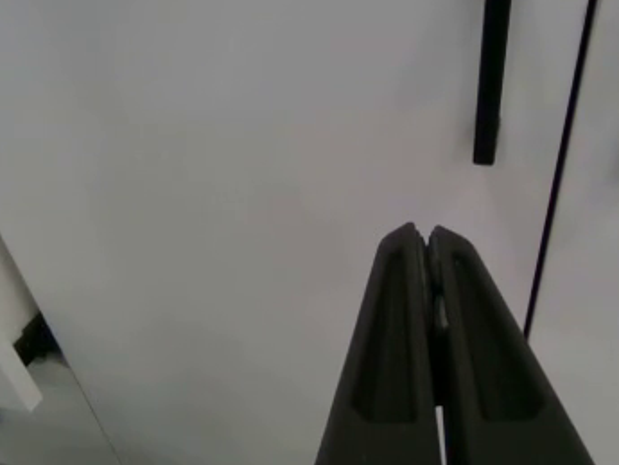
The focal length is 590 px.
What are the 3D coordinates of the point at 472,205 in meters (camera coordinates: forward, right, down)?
(0.316, 0.091, -0.015)

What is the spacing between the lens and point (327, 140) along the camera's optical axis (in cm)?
32.1

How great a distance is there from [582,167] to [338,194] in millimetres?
135

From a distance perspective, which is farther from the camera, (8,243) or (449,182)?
(8,243)

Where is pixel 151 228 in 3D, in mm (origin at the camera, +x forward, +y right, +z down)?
(406, -103, -1)

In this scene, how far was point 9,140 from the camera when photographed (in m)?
0.393

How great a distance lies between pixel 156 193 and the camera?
0.383 m

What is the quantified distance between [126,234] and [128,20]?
6.00 inches

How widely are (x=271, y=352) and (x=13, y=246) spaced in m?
0.205

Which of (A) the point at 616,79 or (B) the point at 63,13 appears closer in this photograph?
(A) the point at 616,79

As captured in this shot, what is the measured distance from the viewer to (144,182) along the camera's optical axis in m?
0.381

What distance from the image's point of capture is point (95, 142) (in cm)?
37.3

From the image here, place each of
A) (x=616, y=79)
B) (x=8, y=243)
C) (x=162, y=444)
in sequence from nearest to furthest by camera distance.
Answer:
(x=616, y=79) → (x=8, y=243) → (x=162, y=444)

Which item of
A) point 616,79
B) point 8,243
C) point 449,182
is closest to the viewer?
point 616,79

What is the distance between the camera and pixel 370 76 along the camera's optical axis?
0.291m

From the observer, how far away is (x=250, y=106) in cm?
32.2

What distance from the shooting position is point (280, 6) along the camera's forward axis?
283mm

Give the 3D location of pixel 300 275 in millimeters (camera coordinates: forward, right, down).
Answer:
(392, -5, 29)

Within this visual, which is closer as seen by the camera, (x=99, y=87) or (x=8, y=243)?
(x=99, y=87)

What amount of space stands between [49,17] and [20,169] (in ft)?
0.393

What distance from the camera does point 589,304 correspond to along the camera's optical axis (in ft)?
1.054

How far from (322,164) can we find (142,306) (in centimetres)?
20.8

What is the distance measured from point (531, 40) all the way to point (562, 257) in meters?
0.122
